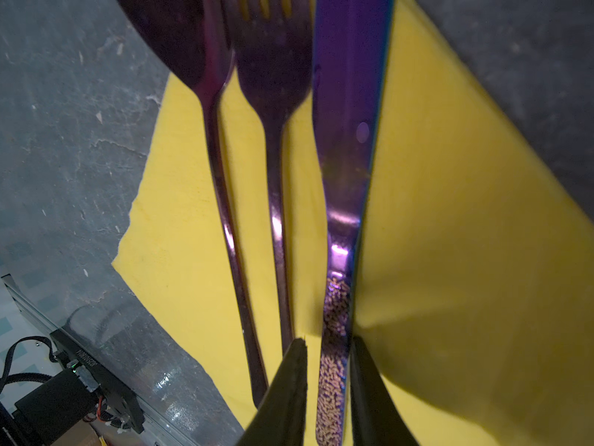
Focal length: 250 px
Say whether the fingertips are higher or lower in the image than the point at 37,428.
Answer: The fingertips are higher in the image.
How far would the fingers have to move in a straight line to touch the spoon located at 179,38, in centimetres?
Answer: That's about 10.9 centimetres.
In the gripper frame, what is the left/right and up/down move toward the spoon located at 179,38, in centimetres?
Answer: It's 4.2 centimetres left and 9.7 centimetres up in the gripper's frame.
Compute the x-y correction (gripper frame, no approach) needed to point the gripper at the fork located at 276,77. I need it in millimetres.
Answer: In gripper coordinates, pointing the fingers straight at the fork located at 276,77 calls for a shift of 14 millimetres left and 88 millimetres up.
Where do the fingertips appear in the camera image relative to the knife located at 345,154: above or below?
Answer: The fingertips appear below the knife located at 345,154 in the camera image.
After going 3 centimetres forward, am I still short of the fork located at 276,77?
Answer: No
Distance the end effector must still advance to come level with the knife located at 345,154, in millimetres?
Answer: 7 millimetres ahead.
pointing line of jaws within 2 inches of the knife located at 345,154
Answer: No
